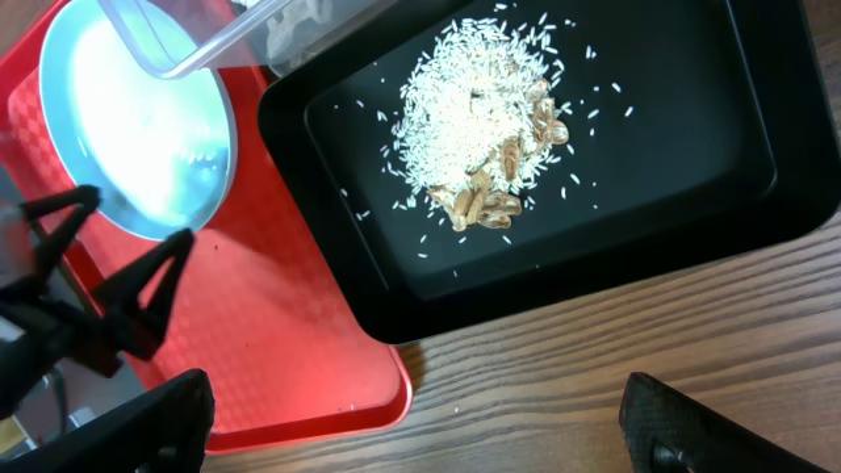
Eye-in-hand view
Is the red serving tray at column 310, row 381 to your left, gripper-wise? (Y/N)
Y

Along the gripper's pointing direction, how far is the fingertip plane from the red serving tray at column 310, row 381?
Measured along the approach axis, the fingertips are short of the red serving tray at column 310, row 381 by 221 mm.

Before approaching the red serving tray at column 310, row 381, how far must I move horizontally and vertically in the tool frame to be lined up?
In the tool frame, pointing the fingers straight at the red serving tray at column 310, row 381 calls for a shift of 97 mm left and 207 mm down.

